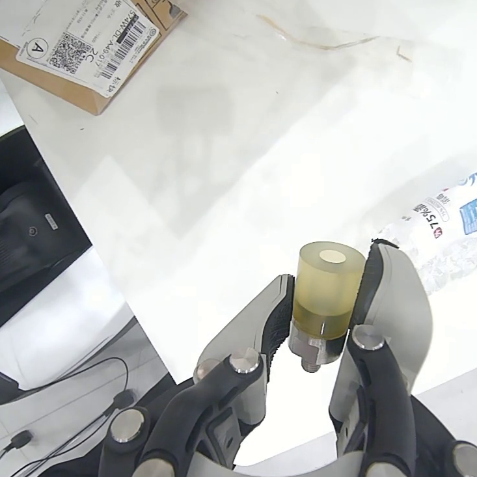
The white table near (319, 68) has a depth from the camera of 29cm.
The metal stud measures 2cm across.
Physically, the metal stud is about 5cm in length.
In this image, the depth of the blue label is roughly 25cm.
The camera depth at the metal stud is 11cm.
